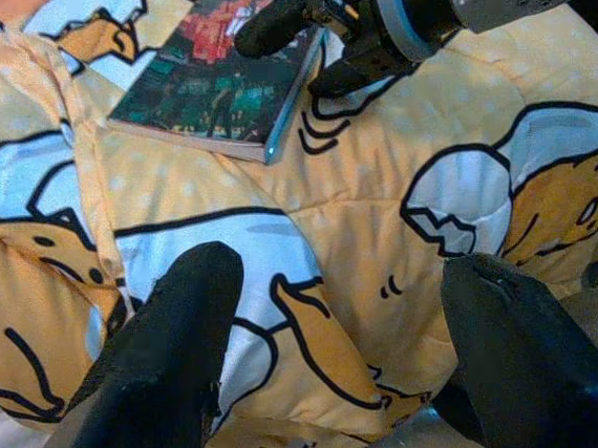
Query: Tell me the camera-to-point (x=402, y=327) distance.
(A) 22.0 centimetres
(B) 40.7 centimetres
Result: B
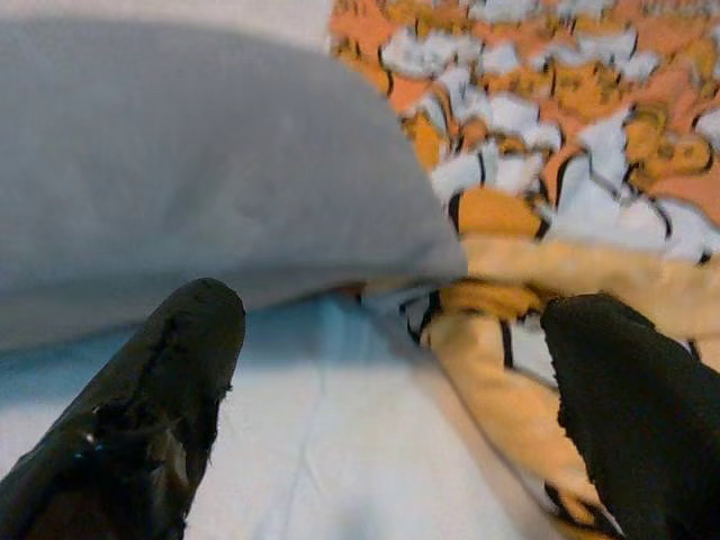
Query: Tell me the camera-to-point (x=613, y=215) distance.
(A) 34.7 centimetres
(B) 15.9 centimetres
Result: A
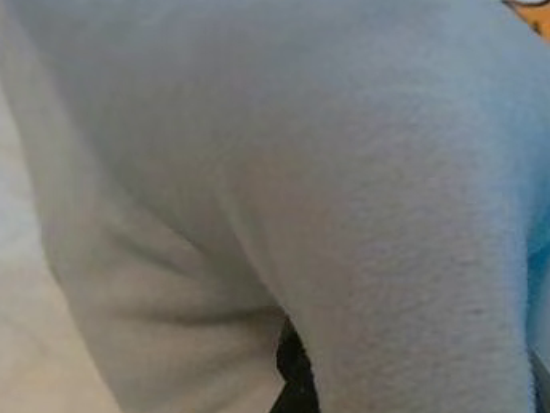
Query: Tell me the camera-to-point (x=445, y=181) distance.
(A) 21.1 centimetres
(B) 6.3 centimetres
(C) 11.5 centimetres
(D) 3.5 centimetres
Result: B
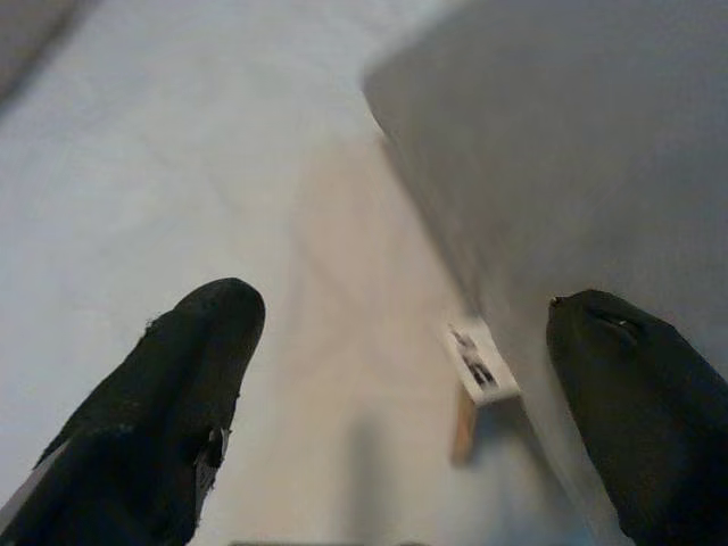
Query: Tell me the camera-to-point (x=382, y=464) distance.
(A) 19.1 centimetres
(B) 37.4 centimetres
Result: A
